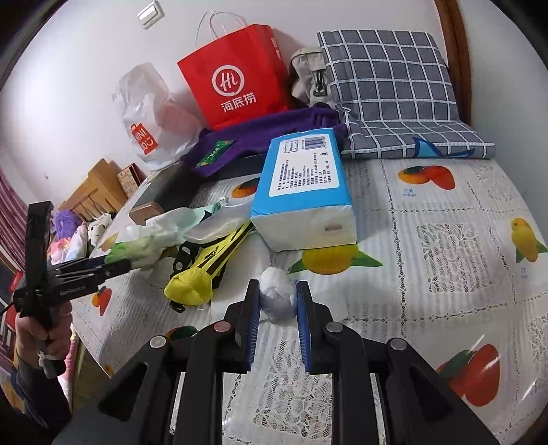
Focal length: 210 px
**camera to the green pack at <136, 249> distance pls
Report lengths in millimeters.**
235 millimeters.

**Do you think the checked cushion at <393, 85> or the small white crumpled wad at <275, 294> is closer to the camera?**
It's the small white crumpled wad.

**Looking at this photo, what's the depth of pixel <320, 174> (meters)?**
Roughly 0.189 meters.

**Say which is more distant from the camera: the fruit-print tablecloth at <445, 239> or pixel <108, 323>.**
That's pixel <108, 323>.

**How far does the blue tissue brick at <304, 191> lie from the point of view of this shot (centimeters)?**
Close to 17.9 centimeters.

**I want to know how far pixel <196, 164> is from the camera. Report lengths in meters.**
Pixel <196, 164> sits about 0.456 meters away.

